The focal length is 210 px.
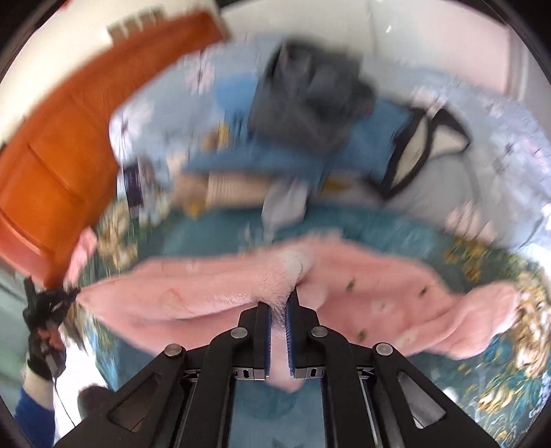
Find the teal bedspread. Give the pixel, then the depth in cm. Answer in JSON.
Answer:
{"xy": [214, 237], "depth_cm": 42.4}

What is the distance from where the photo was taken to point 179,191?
454 millimetres

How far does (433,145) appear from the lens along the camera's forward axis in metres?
0.308

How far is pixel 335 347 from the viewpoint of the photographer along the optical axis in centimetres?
6.9

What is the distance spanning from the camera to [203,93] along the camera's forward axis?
0.498m

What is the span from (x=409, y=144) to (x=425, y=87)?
0.795 ft

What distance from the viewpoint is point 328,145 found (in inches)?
10.48

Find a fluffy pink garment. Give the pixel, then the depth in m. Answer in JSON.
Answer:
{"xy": [378, 296], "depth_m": 0.245}

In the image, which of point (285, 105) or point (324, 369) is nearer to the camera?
point (324, 369)

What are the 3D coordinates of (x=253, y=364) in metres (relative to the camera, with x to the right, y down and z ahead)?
(-0.008, 0.047, 0.067)

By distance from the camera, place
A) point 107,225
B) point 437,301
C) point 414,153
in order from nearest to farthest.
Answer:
point 437,301 < point 414,153 < point 107,225

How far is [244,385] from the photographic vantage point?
26.4cm

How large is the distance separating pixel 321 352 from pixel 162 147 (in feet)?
2.185

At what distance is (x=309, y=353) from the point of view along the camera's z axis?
0.236 ft

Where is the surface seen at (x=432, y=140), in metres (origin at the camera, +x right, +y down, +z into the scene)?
(0.318, -0.196, 0.309)

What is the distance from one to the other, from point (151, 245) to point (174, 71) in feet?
1.896

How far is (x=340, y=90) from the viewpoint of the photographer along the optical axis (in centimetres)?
22.3

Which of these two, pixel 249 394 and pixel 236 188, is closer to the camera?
pixel 249 394

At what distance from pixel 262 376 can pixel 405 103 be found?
1.667 ft

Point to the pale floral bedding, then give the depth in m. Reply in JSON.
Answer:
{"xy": [447, 186], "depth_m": 0.283}
